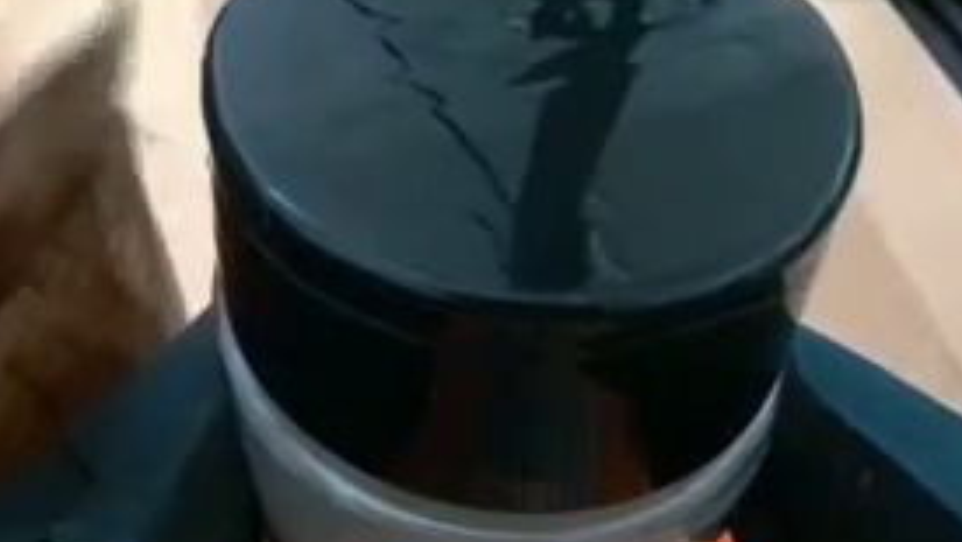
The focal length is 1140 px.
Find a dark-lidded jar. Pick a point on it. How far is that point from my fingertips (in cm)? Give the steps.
Where the fingertips would meet: pixel (495, 341), depth: about 11.0 cm
Dark-lidded jar: pixel (533, 117), depth: about 7.2 cm
Ahead = object depth - fingertip depth = 7.2 - 11.0 = -3.8 cm
Right of the fingertips: about -0.1 cm
Down from the fingertips: about -2.1 cm
Straight-line distance = sqrt(ahead^2 + right^2 + down^2) = sqrt((-3.8)^2 + (-0.1)^2 + (-2.1)^2) = 4.3 cm
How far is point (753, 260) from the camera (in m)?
0.064
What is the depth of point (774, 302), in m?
0.067
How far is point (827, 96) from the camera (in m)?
0.075
